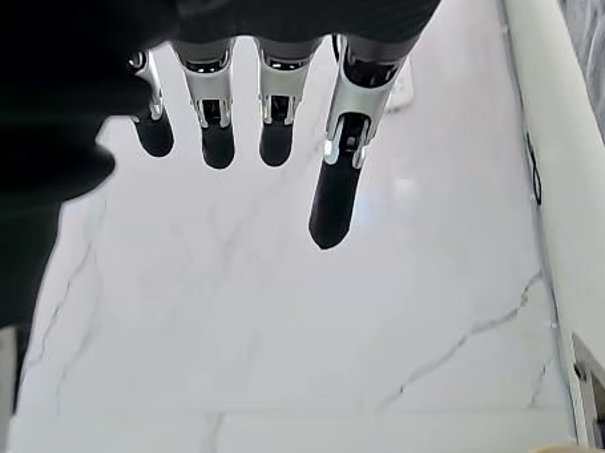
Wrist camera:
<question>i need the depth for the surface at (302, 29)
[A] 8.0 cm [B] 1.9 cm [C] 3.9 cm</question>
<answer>A</answer>
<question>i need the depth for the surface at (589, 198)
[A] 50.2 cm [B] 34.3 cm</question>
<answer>A</answer>
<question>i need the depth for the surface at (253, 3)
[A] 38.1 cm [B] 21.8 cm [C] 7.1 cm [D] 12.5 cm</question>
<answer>C</answer>
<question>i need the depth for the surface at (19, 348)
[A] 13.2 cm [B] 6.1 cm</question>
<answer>B</answer>
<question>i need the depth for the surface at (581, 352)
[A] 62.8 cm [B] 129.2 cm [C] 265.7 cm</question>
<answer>A</answer>
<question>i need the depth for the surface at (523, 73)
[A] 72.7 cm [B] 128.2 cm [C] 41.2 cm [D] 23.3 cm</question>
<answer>A</answer>
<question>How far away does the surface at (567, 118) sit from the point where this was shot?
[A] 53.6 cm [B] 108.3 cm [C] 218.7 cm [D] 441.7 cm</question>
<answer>A</answer>
